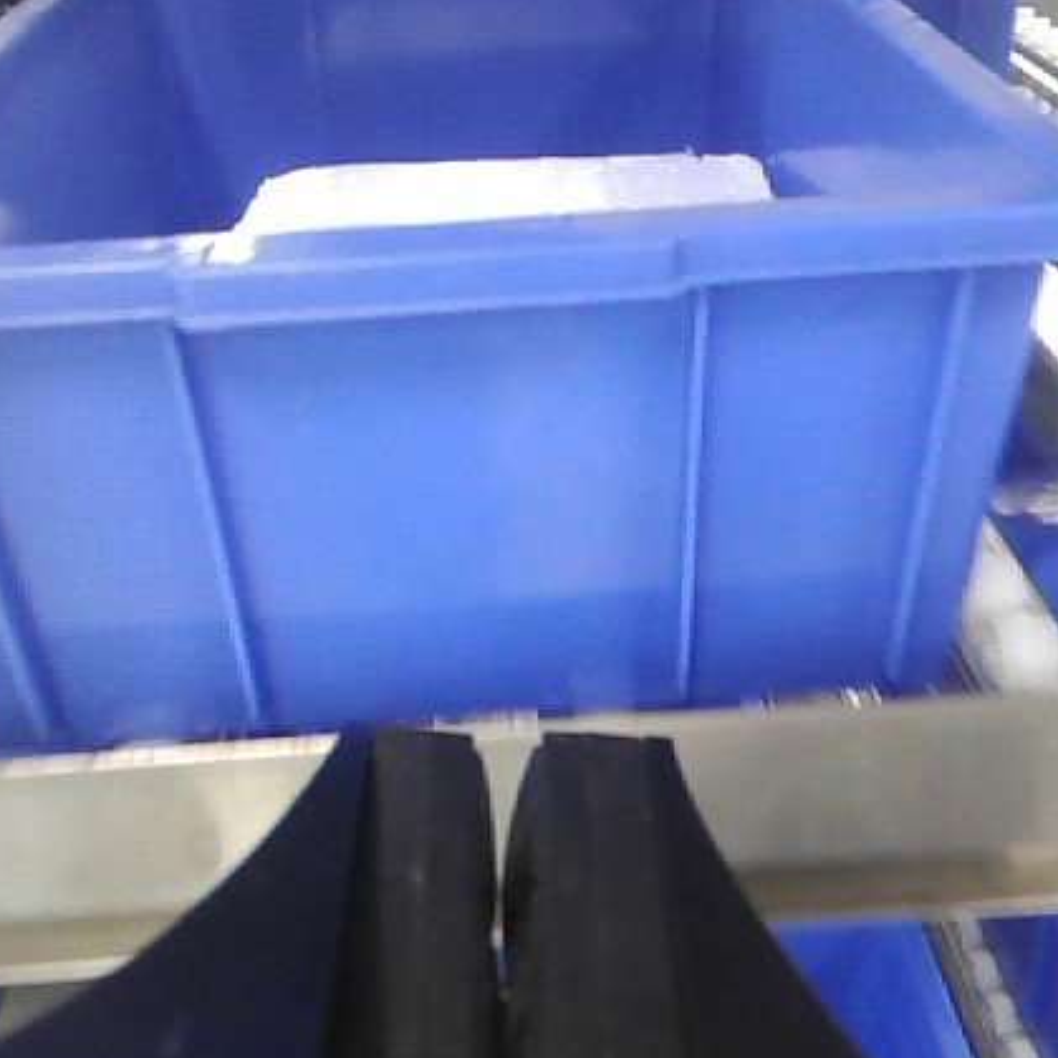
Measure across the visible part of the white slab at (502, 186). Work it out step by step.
Actual size ~ 24.8 cm
Edges: (254, 204), (763, 169)
Apparent size = sqrt((763 - 254)**2 + (204 - 169)**2) = 510 px
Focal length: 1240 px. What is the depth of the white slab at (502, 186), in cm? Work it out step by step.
Depth = focal length * actual size / apparent size = 1240 * 24.8 / 510 = 60.3 cm
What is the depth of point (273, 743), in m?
0.382
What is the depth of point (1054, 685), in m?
0.426
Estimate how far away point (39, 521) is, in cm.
36.2
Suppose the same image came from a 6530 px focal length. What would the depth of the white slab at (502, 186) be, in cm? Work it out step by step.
Depth = focal length * actual size / apparent size = 6530 * 24.8 / 510 = 317.5 cm
